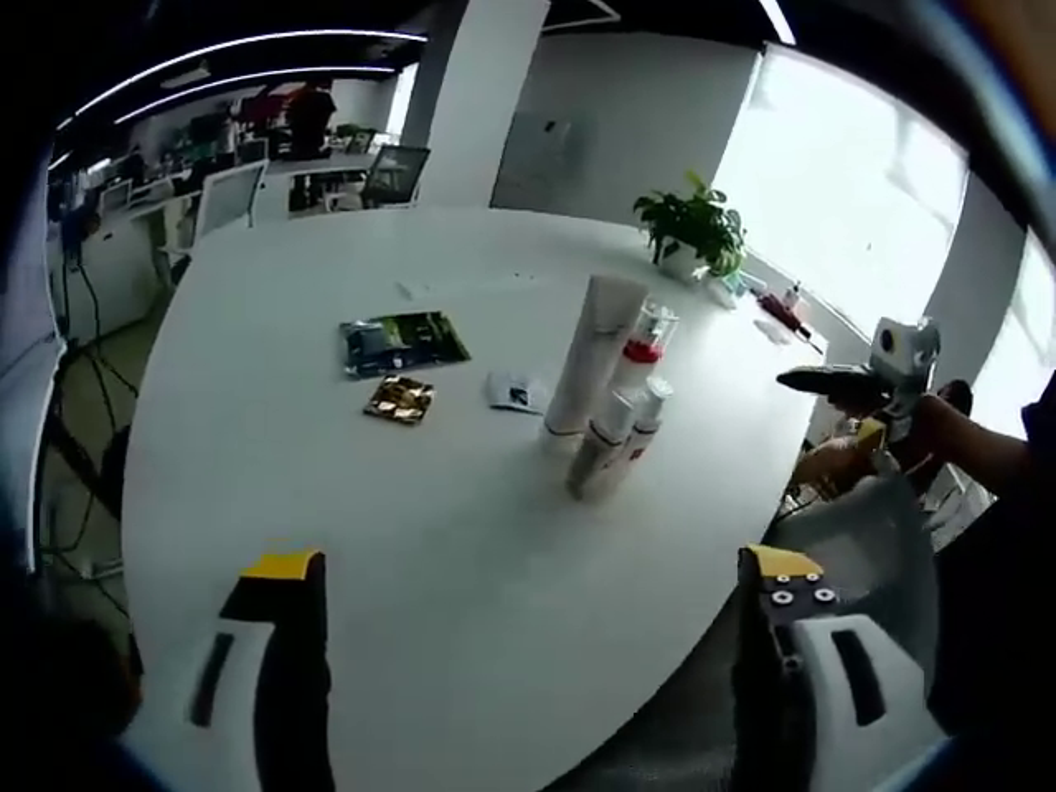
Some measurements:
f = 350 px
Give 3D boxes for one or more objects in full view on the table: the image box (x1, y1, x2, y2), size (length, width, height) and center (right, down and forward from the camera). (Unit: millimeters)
1. small white bottle: [566, 391, 637, 500], [43, 16, 114], [62, 51, 281] mm

